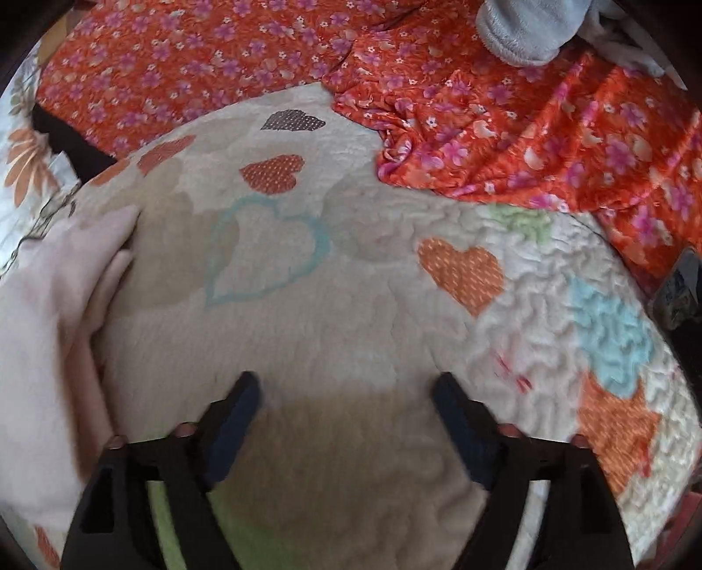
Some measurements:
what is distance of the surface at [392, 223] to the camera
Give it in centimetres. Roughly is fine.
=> It's roughly 17 centimeters from the lens.
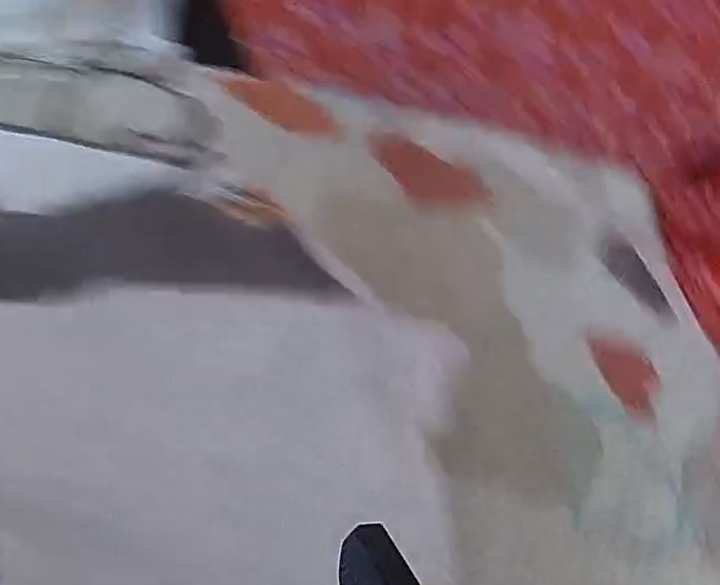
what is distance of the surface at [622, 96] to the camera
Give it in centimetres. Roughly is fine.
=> It's roughly 57 centimeters from the lens.
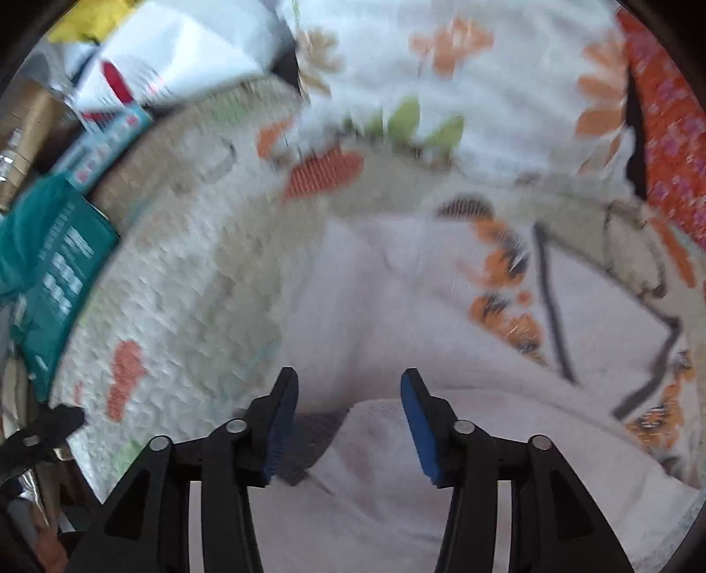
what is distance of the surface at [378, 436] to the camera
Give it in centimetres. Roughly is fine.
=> It's roughly 15 centimeters from the lens.
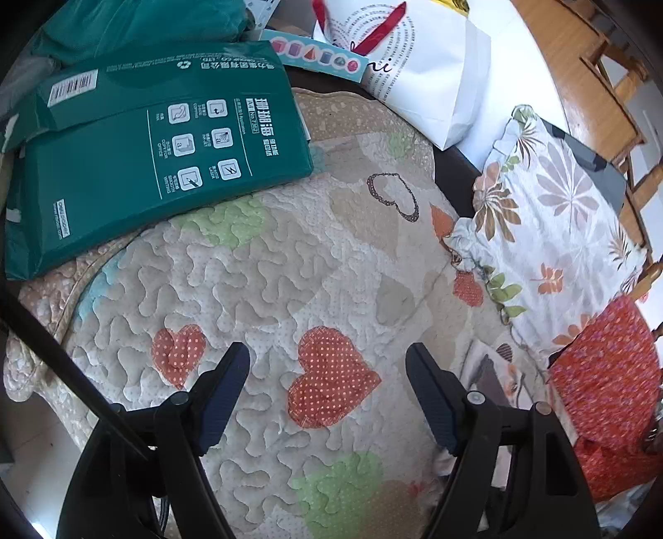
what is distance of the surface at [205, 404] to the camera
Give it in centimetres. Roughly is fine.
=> It's roughly 7 centimeters from the lens.
